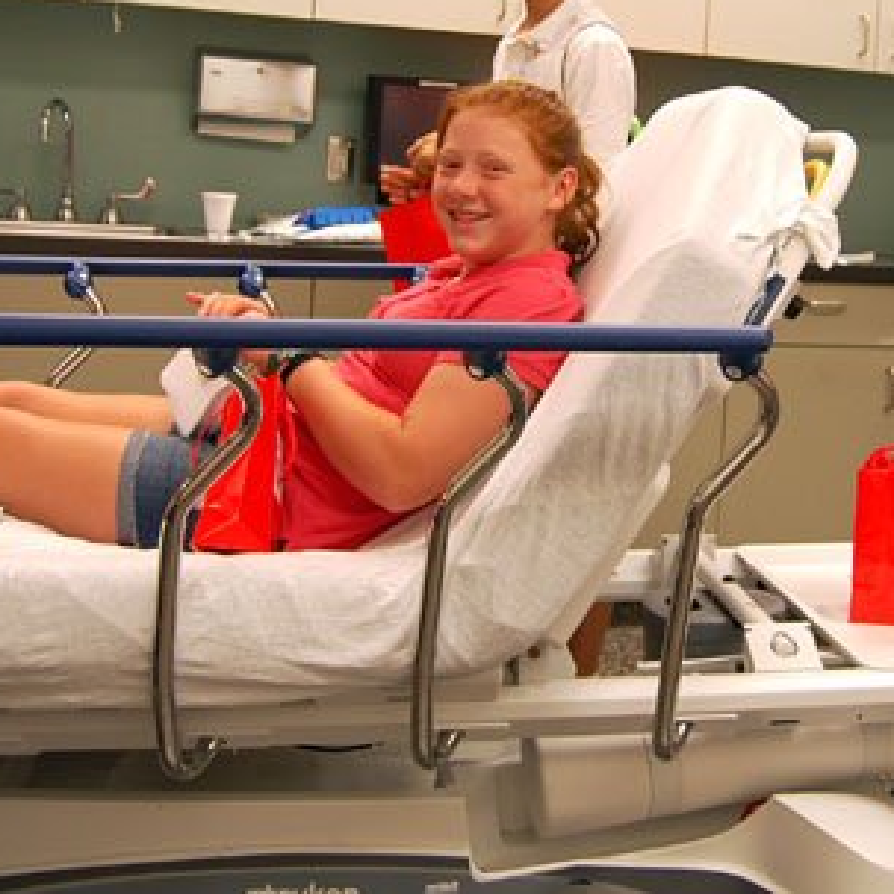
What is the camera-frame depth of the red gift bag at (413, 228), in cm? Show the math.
Edge pixels: (402, 200), (425, 264)
Actual span across the line of sight ≈ 10.5 cm
Apparent span = √((425 − 402)² + (264 − 200)²) = 68 px
Focal length ≈ 1410 px
Depth = focal length × actual span / apparent span = 1410 × 10.5 / 68 = 217.7 cm
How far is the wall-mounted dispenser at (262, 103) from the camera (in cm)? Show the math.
Edge pixels: (194, 98), (316, 98)
Actual span across the line of sight ≈ 31.3 cm
Apparent span = 316 − 194 = 122 px
Depth = focal length × actual span / apparent span = 1410 × 31.3 / 122 = 361.7 cm
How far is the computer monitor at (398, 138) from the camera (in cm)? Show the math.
Edge pixels: (387, 74), (387, 204)
Actual span across the line of sight ≈ 34.0 cm
Apparent span = 204 − 74 = 130 px
Depth = focal length × actual span / apparent span = 1410 × 34.0 / 130 = 368.8 cm
